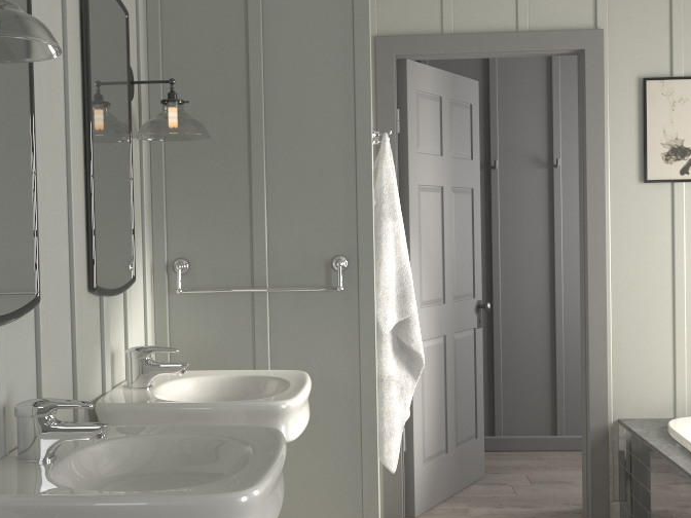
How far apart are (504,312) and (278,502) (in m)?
3.83

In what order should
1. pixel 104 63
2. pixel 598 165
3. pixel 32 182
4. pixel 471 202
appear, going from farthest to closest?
pixel 471 202, pixel 598 165, pixel 104 63, pixel 32 182

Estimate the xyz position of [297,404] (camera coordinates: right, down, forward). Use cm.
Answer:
(-13, 38, 237)

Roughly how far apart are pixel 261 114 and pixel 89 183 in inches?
33.9

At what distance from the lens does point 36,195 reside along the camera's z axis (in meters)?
1.95

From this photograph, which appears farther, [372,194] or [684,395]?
[684,395]

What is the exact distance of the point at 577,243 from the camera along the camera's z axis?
17.7 feet

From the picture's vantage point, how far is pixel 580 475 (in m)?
4.89

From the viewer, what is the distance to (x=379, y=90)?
13.3 feet

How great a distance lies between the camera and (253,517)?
1550 mm

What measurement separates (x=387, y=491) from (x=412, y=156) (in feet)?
5.01

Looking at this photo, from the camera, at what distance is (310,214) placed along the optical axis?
3.09 m

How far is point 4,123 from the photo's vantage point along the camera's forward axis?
1798 mm

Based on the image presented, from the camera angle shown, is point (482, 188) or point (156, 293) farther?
point (482, 188)

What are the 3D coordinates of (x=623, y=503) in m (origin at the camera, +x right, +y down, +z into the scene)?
(1.22, 1.08, 4.05)

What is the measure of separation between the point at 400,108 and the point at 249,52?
122 cm

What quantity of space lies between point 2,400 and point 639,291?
3049mm

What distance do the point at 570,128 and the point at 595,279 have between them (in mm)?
1565

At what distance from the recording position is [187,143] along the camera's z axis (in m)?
3.09

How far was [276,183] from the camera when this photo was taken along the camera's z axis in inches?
122

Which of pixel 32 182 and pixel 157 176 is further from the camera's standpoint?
pixel 157 176

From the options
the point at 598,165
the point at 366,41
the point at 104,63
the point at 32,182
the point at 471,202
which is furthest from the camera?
the point at 471,202

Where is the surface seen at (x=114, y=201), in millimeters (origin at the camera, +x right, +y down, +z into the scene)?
(-660, -163, 2578)
